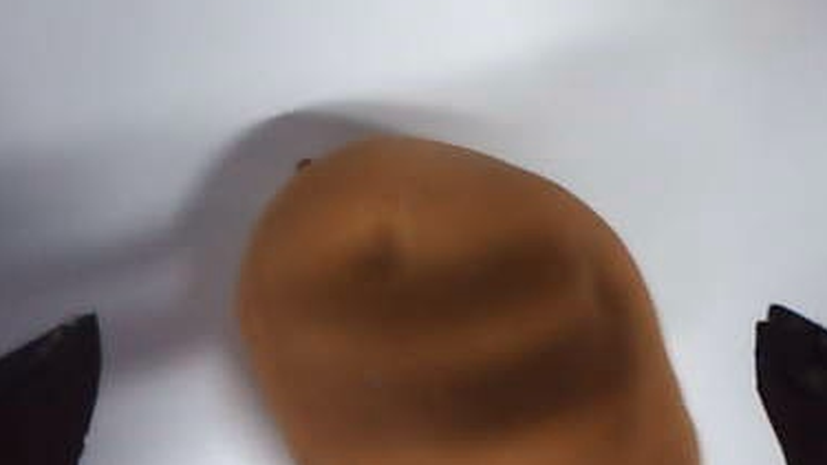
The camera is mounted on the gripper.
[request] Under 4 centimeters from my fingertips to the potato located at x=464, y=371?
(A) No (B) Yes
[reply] (B) Yes
